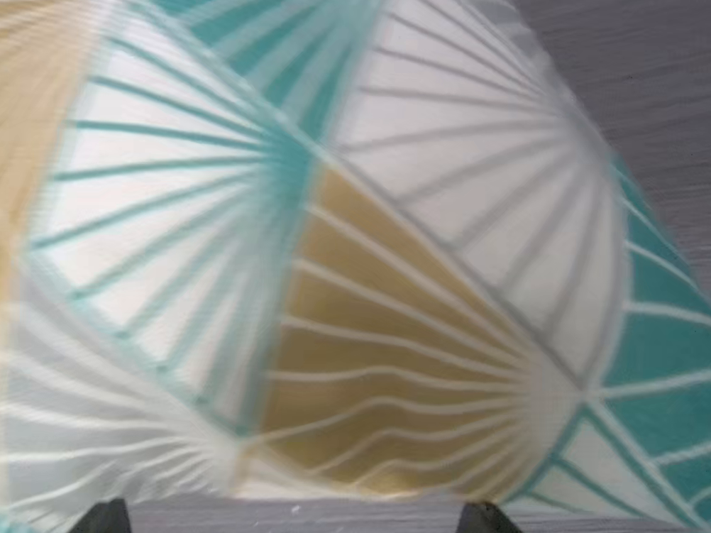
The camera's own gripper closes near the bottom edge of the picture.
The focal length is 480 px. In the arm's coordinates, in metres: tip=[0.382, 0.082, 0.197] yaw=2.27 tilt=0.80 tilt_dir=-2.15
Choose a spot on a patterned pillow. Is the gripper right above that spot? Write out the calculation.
Patterned pillow: pixel (235, 194)
Going straight down, the gripper lands at: (405, 451)
Offset right in the image ≈ -0.012 m
Offset up in the image ≈ 0.061 m
Image right, in the arm's axes = (cos(yaw), sin(yaw)) = (cos(2.27), sin(2.27)) = (-0.644, 0.765)
Image up, in the arm's axes = (-sin(yaw), cos(yaw)) = (-0.765, -0.644)
Move = offset right × image right + offset up × image up = -0.012 × (-0.644, 0.765) + 0.061 × (-0.765, -0.644) = (-0.039, -0.048) m
Target = tip + move = (0.382, 0.082) + (-0.039, -0.048) = (0.343, 0.034) m
Length of the move = √((-0.039)² + (-0.048)²) = 0.062 m
Lined up (within 0.02 m)? 0.062 ≥ 0.02, so no
